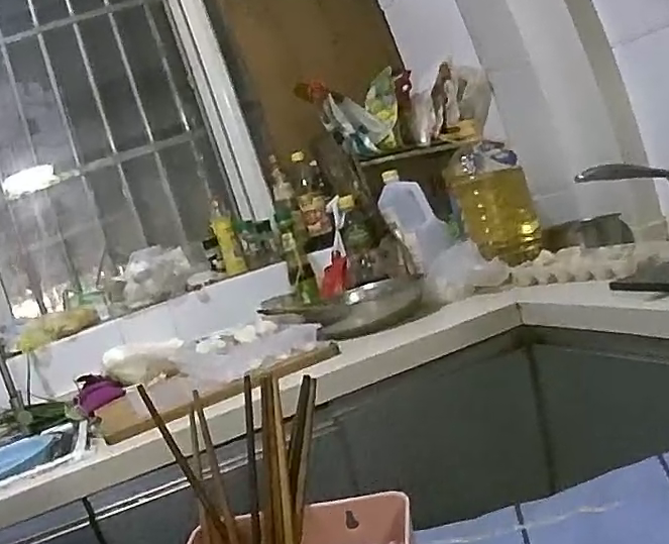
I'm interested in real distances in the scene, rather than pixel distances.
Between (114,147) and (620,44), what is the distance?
1256mm

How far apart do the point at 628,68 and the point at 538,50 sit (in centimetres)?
21.2

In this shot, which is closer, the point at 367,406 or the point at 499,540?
the point at 499,540

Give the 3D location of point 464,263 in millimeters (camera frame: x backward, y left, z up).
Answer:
(-1170, -246, 21)

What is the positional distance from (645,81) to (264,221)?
944 mm

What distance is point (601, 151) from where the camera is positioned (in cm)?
128.3

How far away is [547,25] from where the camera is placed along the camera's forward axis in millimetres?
1297

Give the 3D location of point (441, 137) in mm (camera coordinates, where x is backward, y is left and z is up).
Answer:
(-1337, -234, 301)

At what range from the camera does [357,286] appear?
1.31 m

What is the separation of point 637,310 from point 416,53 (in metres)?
0.98

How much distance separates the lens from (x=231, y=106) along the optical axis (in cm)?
150.4

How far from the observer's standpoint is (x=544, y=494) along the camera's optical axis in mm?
1035

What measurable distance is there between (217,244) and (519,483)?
33.46 inches

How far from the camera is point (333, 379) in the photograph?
35.05 inches

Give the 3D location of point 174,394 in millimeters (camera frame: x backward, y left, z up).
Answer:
(-965, 258, -193)

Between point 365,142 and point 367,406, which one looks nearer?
point 367,406

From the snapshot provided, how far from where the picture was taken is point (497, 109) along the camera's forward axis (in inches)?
52.88

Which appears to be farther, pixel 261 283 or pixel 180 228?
pixel 180 228

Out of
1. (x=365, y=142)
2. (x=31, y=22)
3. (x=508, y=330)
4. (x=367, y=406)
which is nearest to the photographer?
(x=367, y=406)

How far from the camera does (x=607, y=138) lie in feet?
4.12

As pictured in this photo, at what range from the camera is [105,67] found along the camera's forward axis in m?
1.57

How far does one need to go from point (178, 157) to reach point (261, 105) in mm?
271

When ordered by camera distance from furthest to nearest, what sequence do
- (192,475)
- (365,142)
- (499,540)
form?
(365,142) > (499,540) > (192,475)
